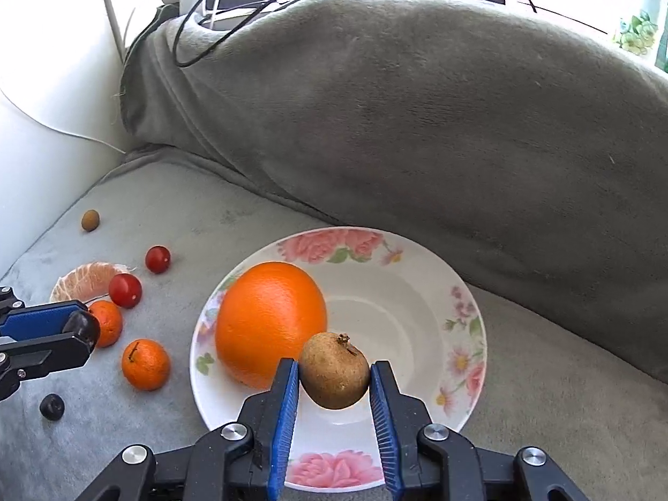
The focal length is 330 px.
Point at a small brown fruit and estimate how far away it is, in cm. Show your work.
Pixel: (332, 369)
Edges: (308, 340), (357, 400)
Span in pixels = sqrt((357 - 308)^2 + (400 - 340)^2) = 77 px
Actual span ≈ 2.8 cm
Distance = focal length * actual span / span in pixels = 330 * 2.8 / 77 = 12.0 cm
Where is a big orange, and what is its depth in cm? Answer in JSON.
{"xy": [273, 308], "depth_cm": 16.6}
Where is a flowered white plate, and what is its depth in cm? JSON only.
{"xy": [395, 297], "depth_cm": 22.5}
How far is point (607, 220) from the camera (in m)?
0.135
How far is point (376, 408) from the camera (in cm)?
10.2
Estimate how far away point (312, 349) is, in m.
0.118
